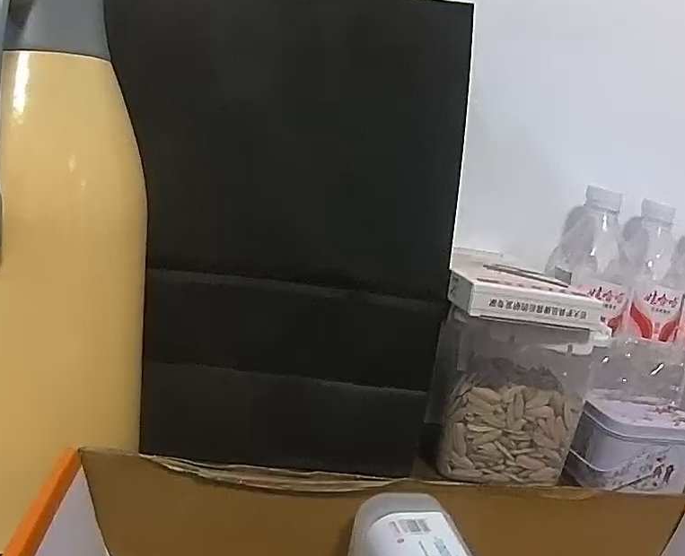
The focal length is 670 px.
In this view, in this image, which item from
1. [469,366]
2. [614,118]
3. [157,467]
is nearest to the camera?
[157,467]

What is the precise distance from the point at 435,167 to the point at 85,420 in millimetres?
263

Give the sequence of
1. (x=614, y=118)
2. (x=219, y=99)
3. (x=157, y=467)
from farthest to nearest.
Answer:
(x=614, y=118) → (x=219, y=99) → (x=157, y=467)

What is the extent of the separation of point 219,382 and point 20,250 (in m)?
0.20

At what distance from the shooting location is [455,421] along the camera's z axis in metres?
0.46

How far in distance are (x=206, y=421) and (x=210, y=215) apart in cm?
13.7

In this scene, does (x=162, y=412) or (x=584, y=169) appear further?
(x=584, y=169)

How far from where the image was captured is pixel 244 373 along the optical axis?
435 mm

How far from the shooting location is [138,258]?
0.33m

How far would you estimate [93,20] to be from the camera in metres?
0.30

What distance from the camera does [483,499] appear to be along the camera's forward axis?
0.985 feet

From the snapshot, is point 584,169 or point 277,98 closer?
point 277,98

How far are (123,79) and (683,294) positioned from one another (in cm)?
48.9

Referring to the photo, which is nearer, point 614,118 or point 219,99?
point 219,99

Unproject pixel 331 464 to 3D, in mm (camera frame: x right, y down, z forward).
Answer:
(-6, 127, 447)

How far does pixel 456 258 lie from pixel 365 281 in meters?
0.09

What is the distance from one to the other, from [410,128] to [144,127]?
0.551 ft

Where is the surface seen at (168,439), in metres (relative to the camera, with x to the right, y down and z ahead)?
(-0.117, 0.109, 0.432)

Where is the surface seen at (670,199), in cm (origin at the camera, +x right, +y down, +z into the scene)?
(31.4, -8.6, 58.5)

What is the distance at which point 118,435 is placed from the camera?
1.050 feet

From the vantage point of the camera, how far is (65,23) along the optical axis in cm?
28.4

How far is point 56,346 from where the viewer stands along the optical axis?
280 mm

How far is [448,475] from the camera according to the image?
0.46m
